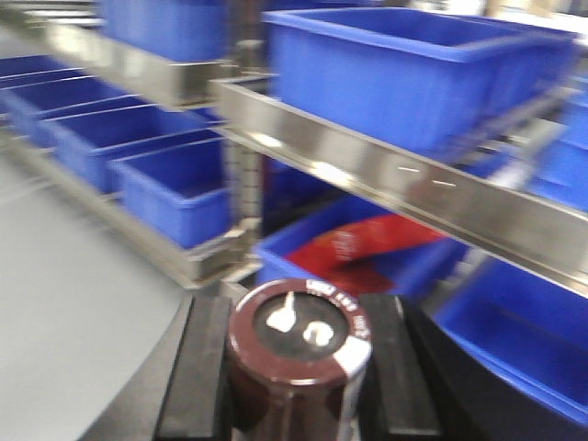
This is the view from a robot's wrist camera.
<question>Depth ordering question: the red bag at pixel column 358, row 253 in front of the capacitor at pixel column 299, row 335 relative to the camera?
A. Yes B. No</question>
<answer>B.</answer>
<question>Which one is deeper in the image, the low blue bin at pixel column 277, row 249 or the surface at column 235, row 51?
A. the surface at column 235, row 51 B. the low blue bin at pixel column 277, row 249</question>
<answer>B.</answer>
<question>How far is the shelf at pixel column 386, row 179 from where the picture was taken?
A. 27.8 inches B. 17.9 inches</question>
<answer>A.</answer>
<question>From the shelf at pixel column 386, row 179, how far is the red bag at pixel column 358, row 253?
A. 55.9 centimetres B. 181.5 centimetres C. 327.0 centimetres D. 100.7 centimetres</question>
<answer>A.</answer>
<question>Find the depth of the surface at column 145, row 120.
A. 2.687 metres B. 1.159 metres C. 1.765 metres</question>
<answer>C.</answer>
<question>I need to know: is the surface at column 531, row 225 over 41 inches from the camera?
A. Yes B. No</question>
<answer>B.</answer>
